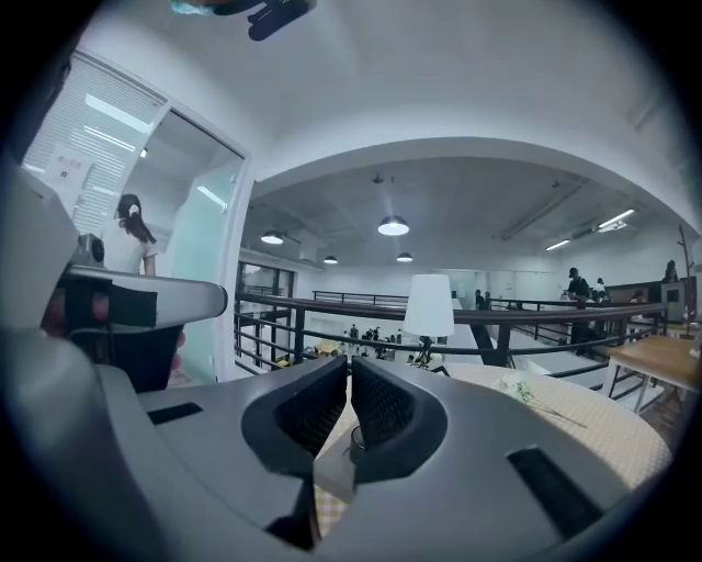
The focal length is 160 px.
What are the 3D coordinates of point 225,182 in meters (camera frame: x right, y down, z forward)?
(-1.149, -0.865, 1.174)

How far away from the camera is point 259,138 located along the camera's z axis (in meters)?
1.318

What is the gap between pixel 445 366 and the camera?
60.5 cm

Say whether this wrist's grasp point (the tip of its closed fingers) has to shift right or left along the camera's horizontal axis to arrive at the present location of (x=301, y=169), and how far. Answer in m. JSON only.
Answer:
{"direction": "left", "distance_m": 0.433}

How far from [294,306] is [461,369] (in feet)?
3.500

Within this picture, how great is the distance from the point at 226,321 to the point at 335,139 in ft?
5.857

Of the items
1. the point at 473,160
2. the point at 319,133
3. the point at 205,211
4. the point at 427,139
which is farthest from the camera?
the point at 473,160

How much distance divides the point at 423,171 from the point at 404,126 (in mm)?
1791

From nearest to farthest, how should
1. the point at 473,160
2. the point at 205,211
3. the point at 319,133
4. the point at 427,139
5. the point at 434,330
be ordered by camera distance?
the point at 434,330, the point at 427,139, the point at 205,211, the point at 319,133, the point at 473,160

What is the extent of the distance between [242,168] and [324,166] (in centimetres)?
81.2

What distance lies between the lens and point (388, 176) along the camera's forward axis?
2578 mm

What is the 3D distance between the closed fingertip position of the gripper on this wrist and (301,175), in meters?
1.642

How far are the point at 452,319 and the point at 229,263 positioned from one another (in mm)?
1570

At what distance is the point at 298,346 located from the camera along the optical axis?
1.117 metres

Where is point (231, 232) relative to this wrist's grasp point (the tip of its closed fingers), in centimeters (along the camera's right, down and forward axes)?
(-102.7, -44.5, 112.3)

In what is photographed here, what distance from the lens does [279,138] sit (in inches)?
58.15

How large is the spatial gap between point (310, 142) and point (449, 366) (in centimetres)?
192.7

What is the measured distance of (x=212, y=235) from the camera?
113.9cm

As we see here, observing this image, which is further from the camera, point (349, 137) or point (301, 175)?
point (301, 175)

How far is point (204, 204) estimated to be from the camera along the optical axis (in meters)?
1.060

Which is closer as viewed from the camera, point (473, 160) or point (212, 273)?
point (212, 273)

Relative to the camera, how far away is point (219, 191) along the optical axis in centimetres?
115.0

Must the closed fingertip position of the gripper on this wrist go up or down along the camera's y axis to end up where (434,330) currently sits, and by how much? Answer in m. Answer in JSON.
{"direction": "down", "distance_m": 0.088}

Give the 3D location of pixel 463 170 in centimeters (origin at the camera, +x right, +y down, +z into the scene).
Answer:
(189.9, -180.3, 219.0)

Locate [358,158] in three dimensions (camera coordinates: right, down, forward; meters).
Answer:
(0.055, -0.931, 1.135)

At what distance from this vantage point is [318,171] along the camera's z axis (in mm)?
1298

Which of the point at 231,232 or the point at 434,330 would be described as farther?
the point at 231,232
